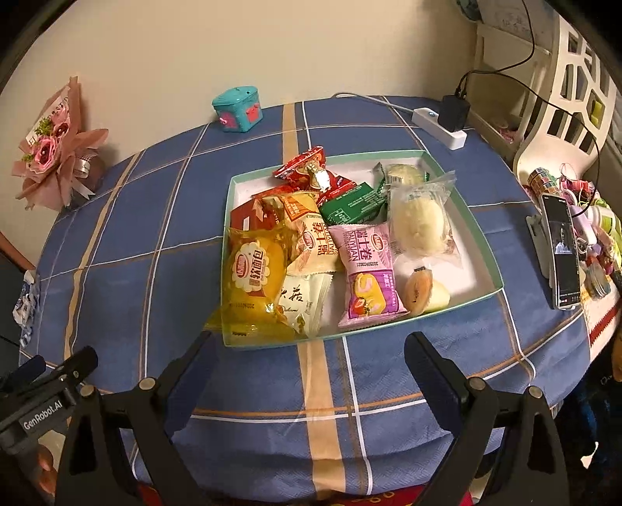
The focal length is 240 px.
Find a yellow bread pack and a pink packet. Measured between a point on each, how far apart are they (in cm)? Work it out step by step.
Yellow bread pack: pixel (314, 250), depth ≈ 22.1 cm
Pink packet: pixel (372, 299), depth ≈ 20.1 cm
Offset across the image ≈ 6.7 cm
Depth offset = 22.1 - 20.1 = 2.0 cm
Total distance = √(offset across the image² + depth offset²) = √(6.7² + 2.0²) = 7.0 cm
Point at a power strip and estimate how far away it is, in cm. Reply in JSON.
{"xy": [424, 116], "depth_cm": 35.8}
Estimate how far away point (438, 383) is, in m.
0.071
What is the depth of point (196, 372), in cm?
8.2
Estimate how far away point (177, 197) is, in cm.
34.8
